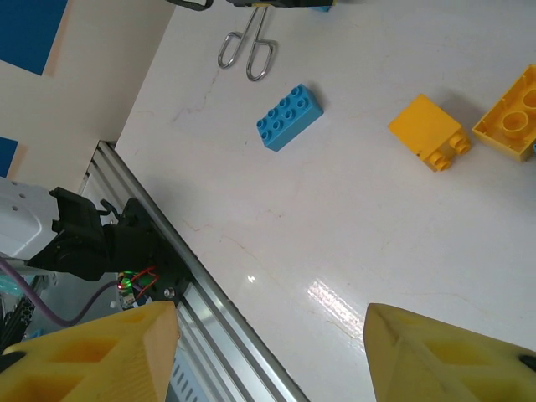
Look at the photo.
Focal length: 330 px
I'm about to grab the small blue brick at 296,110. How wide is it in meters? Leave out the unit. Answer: 0.036
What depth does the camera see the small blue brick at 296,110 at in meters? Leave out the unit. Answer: 0.312
